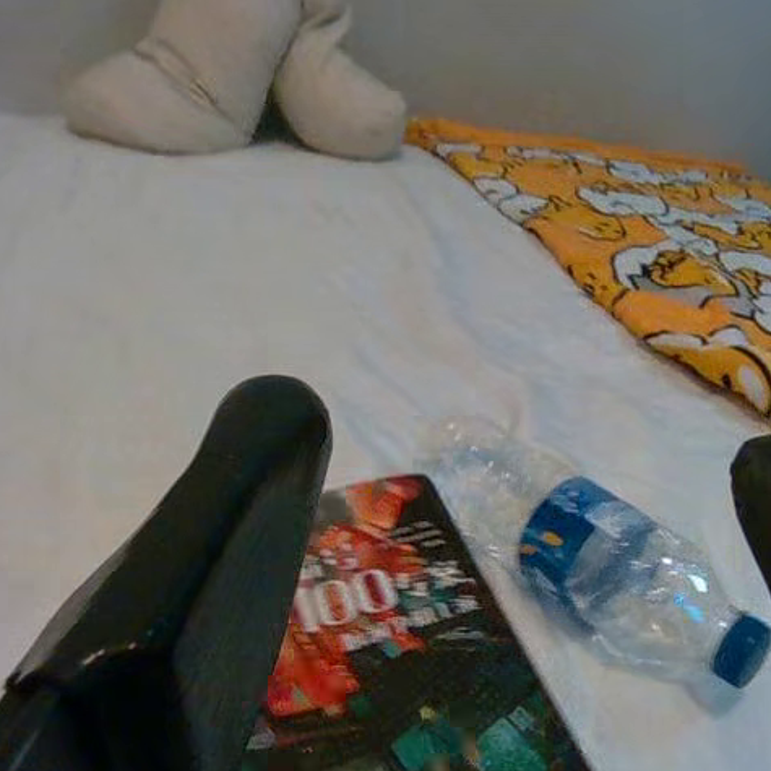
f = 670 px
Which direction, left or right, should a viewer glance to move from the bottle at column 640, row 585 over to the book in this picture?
left
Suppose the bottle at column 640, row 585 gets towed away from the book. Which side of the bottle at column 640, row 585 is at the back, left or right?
left
